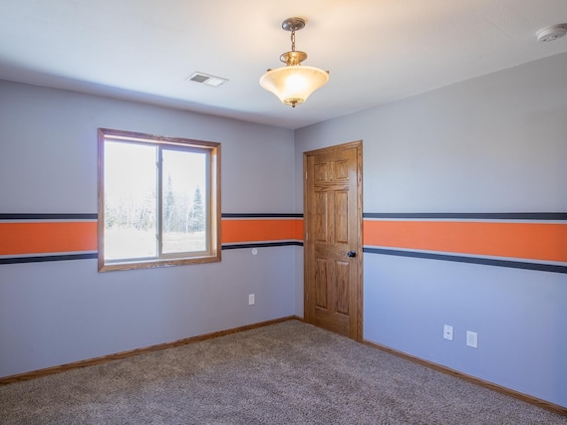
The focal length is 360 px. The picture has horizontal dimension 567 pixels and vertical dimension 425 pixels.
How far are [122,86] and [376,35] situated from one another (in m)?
2.03

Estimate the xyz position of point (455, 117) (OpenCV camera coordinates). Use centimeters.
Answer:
(141, -77, 301)

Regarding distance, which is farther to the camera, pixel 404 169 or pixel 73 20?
pixel 404 169

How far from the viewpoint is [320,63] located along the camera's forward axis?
253cm

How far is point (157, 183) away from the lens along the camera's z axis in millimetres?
3574

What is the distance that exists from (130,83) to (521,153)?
301 cm

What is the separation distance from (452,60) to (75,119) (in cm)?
301

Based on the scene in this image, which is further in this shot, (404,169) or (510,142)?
(404,169)

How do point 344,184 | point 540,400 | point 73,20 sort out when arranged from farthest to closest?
point 344,184 → point 540,400 → point 73,20

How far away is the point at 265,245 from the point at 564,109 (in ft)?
9.65

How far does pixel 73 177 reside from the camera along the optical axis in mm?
3011

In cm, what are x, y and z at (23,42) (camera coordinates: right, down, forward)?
(-159, -104, 214)

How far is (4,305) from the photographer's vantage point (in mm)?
2707

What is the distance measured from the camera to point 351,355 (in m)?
3.37

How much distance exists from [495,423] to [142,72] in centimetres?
338

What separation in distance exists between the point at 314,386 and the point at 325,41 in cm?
244

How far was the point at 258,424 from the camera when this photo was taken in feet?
7.45

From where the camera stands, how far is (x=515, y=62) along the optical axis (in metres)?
2.60

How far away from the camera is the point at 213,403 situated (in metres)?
2.51

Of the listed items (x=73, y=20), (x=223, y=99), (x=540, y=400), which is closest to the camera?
(x=73, y=20)

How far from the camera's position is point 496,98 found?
9.08 ft

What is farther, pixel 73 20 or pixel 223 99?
pixel 223 99

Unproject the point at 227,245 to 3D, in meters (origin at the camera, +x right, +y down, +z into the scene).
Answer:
(-0.61, 0.36, 3.93)
